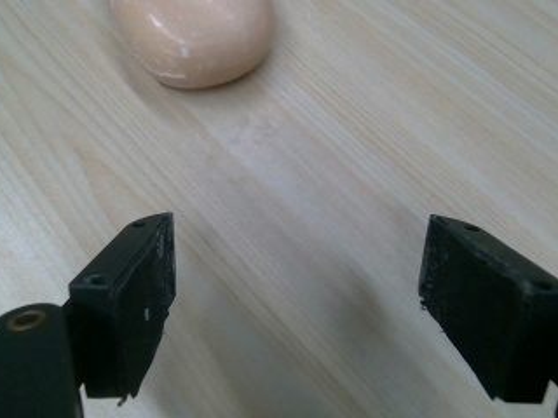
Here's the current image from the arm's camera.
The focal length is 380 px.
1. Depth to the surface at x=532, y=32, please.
0.166 meters
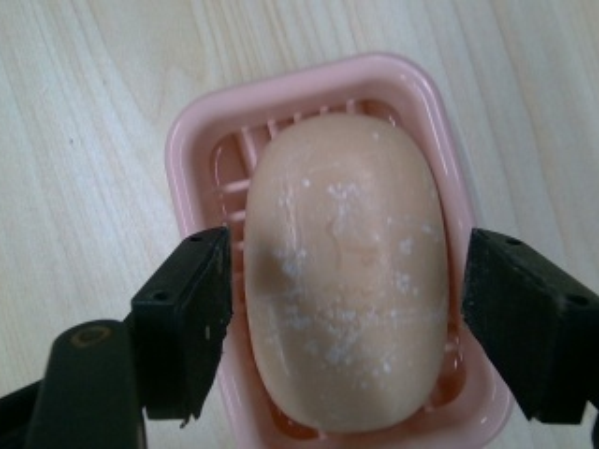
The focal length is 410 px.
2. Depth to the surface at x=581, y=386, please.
0.065 meters
